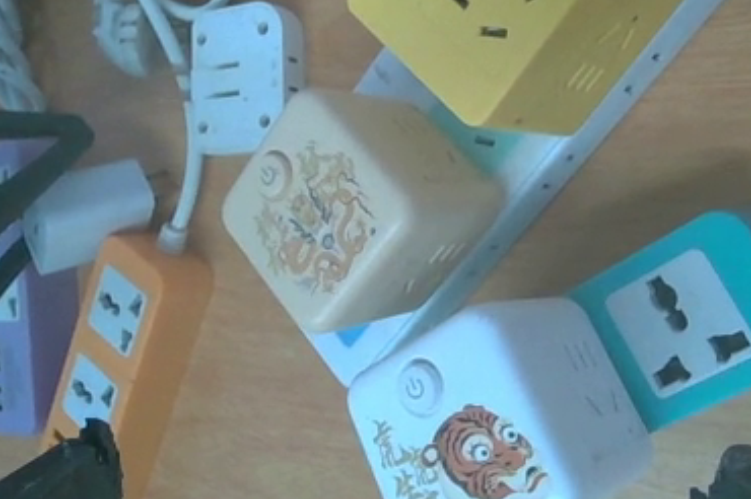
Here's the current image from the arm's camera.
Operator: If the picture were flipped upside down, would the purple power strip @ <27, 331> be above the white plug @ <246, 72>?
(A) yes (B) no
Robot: A
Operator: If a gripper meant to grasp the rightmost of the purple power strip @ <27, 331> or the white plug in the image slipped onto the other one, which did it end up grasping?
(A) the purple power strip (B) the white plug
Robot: A
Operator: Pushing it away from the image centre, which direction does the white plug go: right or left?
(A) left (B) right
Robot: A
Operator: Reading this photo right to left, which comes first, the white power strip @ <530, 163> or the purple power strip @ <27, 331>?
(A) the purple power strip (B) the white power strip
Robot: B
